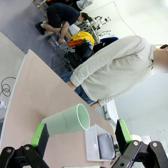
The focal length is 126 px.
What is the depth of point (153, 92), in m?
3.07
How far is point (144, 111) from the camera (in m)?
3.41
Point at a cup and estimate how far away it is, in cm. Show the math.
Location: (67, 120)
Endpoints: (62, 111), (71, 132)
Size in the image = √((71 − 62)² + (132 − 111)²) = 23 px
Actual size ≈ 7.6 cm
Depth = focal length × actual size ÷ size in the image = 126 × 7.6 ÷ 23 = 41.6 cm
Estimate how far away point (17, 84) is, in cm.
40.9
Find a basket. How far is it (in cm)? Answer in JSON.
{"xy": [91, 141], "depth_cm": 66.4}
